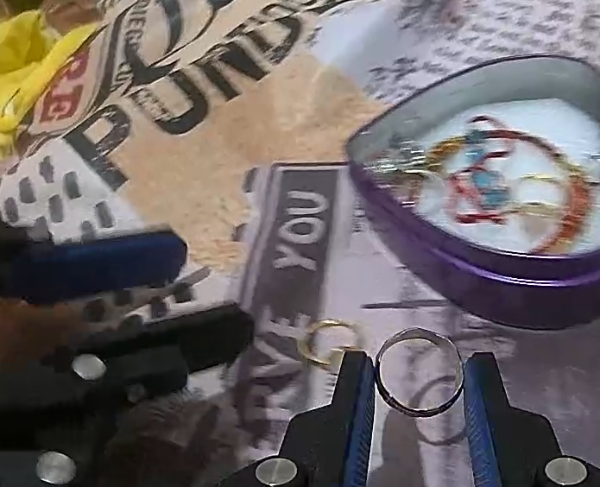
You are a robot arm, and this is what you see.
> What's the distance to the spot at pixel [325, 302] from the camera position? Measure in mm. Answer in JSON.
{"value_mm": 178}
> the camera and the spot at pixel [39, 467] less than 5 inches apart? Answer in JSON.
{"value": true}
